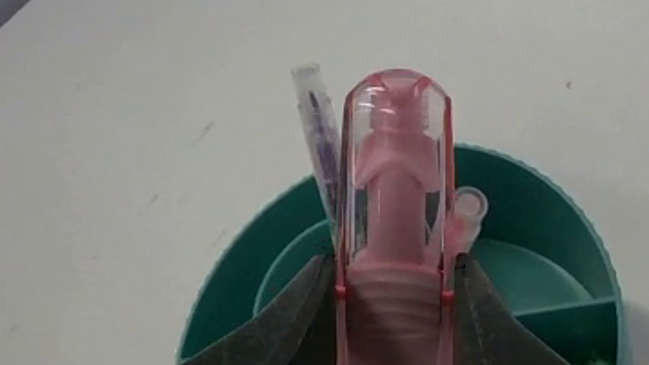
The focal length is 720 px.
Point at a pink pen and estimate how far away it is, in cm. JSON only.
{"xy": [393, 282], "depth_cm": 13.5}
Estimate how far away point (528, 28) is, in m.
0.408
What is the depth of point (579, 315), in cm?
20.8
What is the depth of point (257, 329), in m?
0.103
